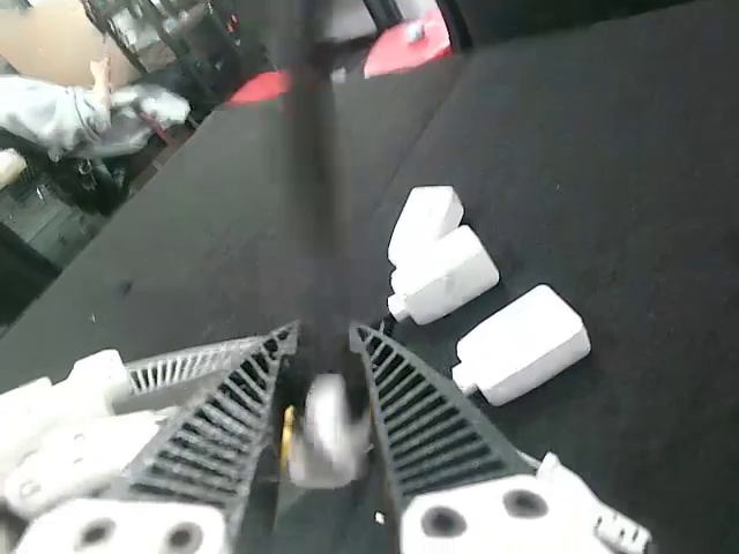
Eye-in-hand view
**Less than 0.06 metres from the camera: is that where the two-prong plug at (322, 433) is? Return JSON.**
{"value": false}

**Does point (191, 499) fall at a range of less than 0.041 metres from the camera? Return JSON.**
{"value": false}

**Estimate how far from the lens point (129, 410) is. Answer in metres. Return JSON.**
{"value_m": 0.159}

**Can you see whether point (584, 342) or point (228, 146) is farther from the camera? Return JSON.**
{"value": "point (228, 146)"}

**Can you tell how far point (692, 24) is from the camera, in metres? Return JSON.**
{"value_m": 0.330}

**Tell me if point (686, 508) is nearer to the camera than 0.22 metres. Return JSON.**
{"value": true}

